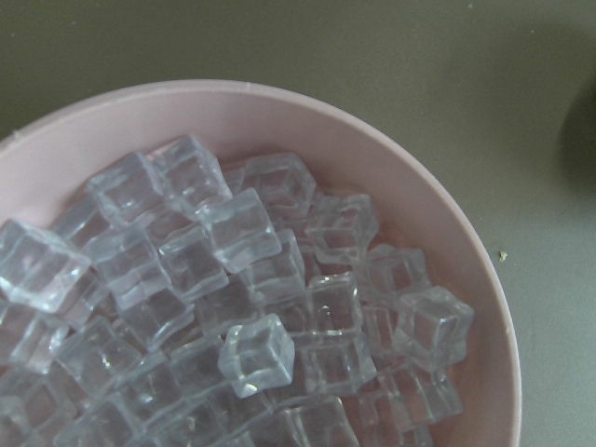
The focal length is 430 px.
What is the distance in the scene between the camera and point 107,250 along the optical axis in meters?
0.163

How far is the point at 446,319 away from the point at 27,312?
0.150 meters

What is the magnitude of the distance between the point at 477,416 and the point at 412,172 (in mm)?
95

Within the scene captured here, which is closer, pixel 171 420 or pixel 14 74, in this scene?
pixel 171 420

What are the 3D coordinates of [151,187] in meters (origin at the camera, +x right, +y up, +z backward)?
(-0.055, 0.013, -0.161)

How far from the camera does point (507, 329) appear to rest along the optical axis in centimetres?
14.9

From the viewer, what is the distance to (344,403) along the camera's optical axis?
0.181 meters

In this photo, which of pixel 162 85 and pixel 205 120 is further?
pixel 205 120

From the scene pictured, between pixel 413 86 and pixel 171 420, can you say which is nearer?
pixel 171 420

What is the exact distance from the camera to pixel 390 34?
260mm

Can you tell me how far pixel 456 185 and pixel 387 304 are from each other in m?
0.120

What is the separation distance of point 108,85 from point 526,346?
283 millimetres

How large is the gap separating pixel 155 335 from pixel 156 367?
1.3 cm

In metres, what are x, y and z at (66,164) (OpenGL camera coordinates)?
(-0.078, 0.019, -0.144)

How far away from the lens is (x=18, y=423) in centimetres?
14.6

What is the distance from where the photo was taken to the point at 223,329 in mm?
177

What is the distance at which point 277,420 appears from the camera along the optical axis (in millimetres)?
179

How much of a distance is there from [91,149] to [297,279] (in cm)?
9.1

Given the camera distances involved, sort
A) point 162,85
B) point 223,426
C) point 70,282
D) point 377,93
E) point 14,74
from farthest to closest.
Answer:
point 377,93
point 14,74
point 223,426
point 70,282
point 162,85

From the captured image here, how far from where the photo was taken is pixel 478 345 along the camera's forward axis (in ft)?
0.528

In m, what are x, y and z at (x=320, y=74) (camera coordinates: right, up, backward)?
(0.012, 0.085, -0.249)

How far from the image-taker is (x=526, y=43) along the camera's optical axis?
0.922 ft

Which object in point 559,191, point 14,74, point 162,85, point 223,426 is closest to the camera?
point 162,85
